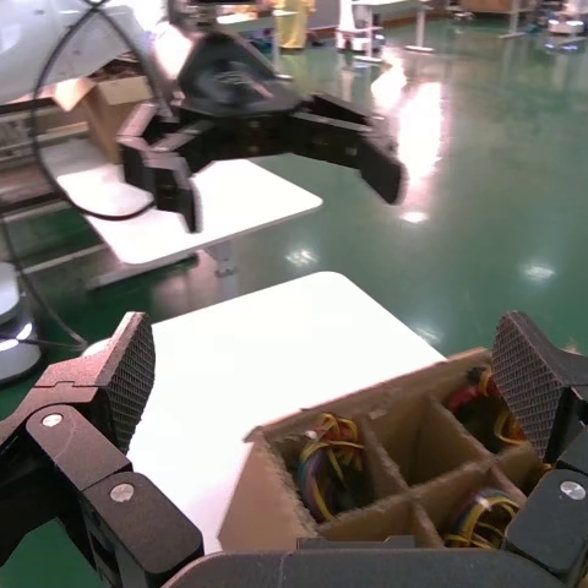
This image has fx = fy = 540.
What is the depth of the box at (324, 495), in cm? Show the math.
True span ≈ 25.7 cm
Opposite edges: (219, 534), (478, 440)
Span in the image = √((478 − 219)² + (534 − 440)²) = 276 px
Depth = focal length × true span ÷ span in the image = 540 × 25.7 ÷ 276 = 50.3 cm
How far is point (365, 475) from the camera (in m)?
0.491
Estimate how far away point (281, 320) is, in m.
1.124
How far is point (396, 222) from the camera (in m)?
3.097
